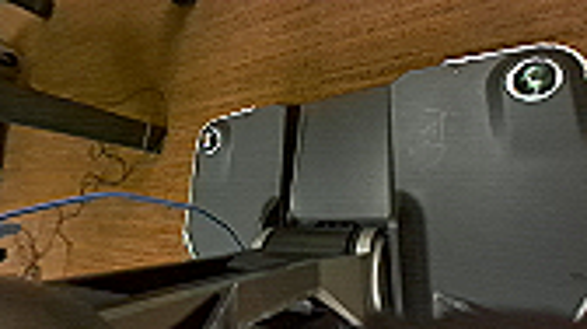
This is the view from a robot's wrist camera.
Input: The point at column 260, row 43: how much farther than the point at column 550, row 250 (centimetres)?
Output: 52.2cm
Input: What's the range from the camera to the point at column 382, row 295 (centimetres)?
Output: 36.3cm
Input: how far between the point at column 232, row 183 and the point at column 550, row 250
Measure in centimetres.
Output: 48.6cm
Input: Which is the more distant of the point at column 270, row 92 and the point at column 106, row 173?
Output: The point at column 106, row 173
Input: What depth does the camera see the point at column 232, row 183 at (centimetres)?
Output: 61.2cm
